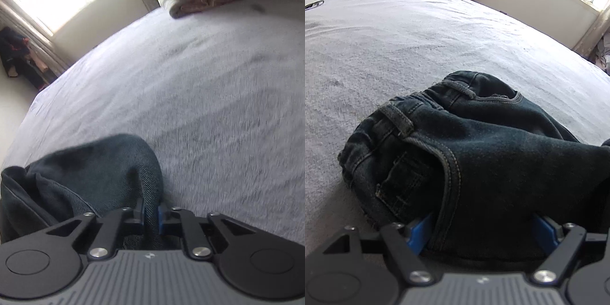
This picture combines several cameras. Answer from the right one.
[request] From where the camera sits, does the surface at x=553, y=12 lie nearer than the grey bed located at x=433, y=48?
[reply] No
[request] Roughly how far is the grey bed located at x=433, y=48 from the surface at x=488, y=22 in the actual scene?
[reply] 0.6 m
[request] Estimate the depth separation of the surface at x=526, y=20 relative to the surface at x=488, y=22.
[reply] 1.1 m
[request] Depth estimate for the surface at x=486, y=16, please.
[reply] 0.9 m
